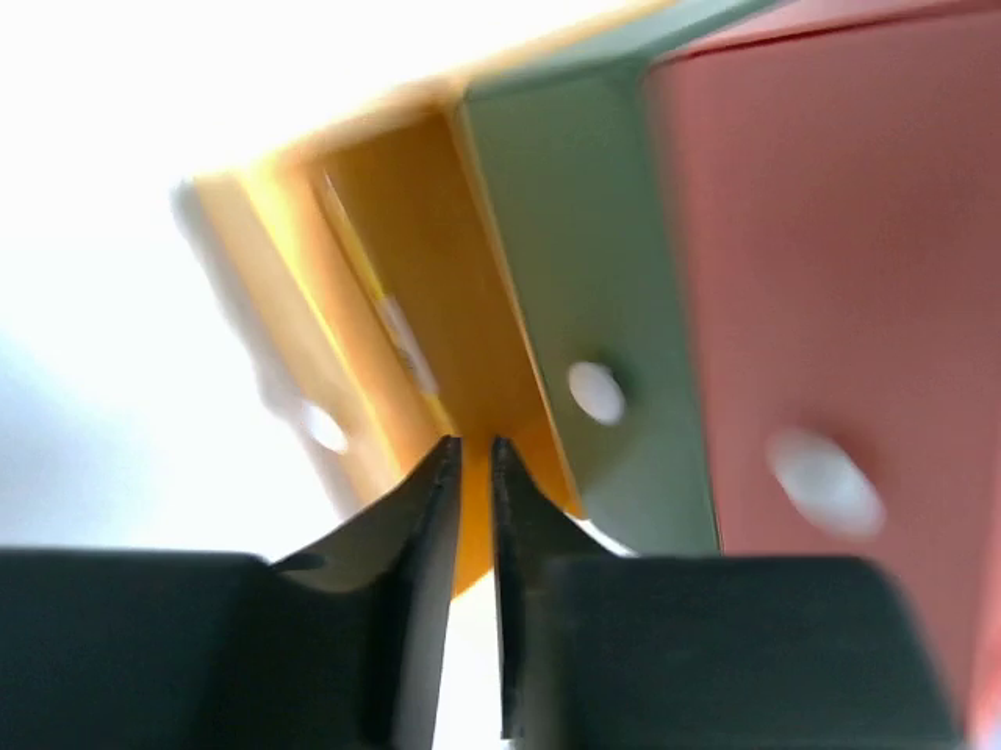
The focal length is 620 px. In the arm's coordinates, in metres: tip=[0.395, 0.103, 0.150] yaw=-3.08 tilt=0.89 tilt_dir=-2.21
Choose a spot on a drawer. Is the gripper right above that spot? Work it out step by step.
Drawer: pixel (835, 163)
Spot straight below the gripper: (346, 390)
Offset right in the picture ≈ 0.032 m
Offset up in the picture ≈ 0.065 m
Picture right, in the arm's axes = (cos(yaw), sin(yaw)) = (cos(-3.08), sin(-3.08)) = (-0.998, -0.062)
Picture up, in the arm's axes = (-sin(yaw), cos(yaw)) = (0.062, -0.998)
Move = offset right × picture right + offset up × picture up = 0.032 × (-0.998, -0.062) + 0.065 × (0.062, -0.998) = (-0.028, -0.067) m
Target = tip + move = (0.395, 0.103) + (-0.028, -0.067) = (0.367, 0.036) m
Distance to move = √((-0.028)² + (-0.067)²) = 0.073 m
Lined up (within 0.02 m)? 0.073 ≥ 0.02, so no
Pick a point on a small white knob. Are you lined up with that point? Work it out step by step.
Small white knob: pixel (596, 391)
Spot straight below the gripper: (346, 390)
Offset right in the picture ≈ 0.058 m
Offset up in the picture ≈ 0.003 m
Picture right, in the arm's axes = (cos(yaw), sin(yaw)) = (cos(-3.08), sin(-3.08)) = (-0.998, -0.062)
Picture up, in the arm's axes = (-sin(yaw), cos(yaw)) = (0.062, -0.998)
Move = offset right × picture right + offset up × picture up = 0.058 × (-0.998, -0.062) + 0.003 × (0.062, -0.998) = (-0.058, -0.007) m
Target = tip + move = (0.395, 0.103) + (-0.058, -0.007) = (0.337, 0.096) m
Distance to move = √((-0.058)² + (-0.007)²) = 0.058 m
Lined up (within 0.02 m)? 0.058 ≥ 0.02, so no
